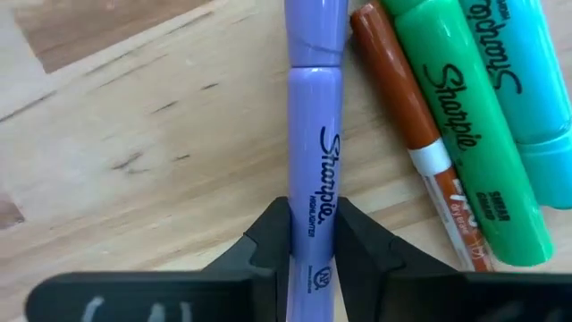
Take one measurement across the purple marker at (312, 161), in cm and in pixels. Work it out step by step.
Real span: about 1.5 cm
Opposite edges: (289, 161), (340, 161)
Apparent span = 340 - 289 = 51 px
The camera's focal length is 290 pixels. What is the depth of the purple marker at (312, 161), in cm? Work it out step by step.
Depth = focal length * real span / apparent span = 290 * 1.5 / 51 = 8.5 cm
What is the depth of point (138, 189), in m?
0.101
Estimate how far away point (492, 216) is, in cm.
9.2
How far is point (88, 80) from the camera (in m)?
0.091
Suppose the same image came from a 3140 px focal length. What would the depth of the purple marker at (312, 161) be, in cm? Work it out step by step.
Depth = focal length * real span / apparent span = 3140 * 1.5 / 51 = 92.4 cm
